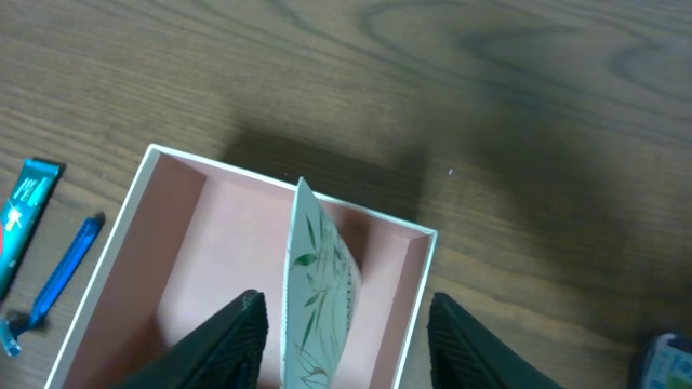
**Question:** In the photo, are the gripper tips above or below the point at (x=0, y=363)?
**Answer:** above

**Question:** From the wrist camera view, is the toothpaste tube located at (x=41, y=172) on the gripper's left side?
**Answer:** yes

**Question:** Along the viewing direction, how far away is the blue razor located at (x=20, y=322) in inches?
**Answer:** ~11.5 inches

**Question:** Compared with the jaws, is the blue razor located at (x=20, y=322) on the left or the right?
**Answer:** left

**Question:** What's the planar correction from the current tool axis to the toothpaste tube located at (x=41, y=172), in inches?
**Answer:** 10.5 inches left / 1.6 inches down

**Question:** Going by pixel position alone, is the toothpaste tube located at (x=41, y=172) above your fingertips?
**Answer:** yes

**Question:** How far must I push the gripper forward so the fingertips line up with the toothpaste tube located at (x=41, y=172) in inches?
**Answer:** ~8.4 inches

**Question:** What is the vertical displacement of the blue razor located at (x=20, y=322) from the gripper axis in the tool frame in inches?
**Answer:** 5.9 inches down

